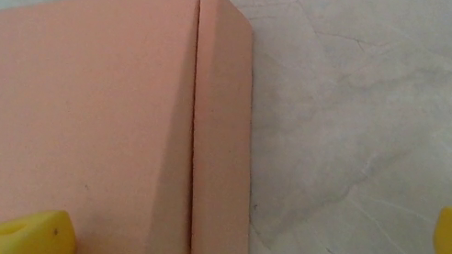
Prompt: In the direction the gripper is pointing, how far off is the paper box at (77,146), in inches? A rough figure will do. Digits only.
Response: 1

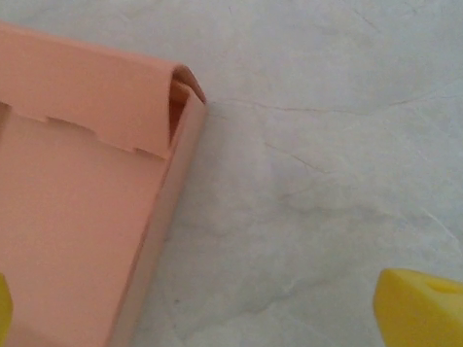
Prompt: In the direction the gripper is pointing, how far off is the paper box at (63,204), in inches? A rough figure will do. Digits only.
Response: 3

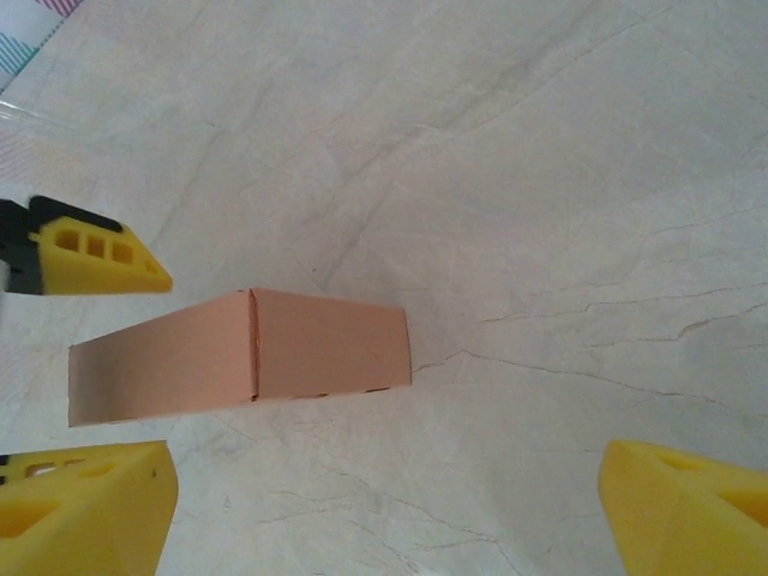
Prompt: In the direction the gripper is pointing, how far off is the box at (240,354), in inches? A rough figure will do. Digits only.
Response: 3

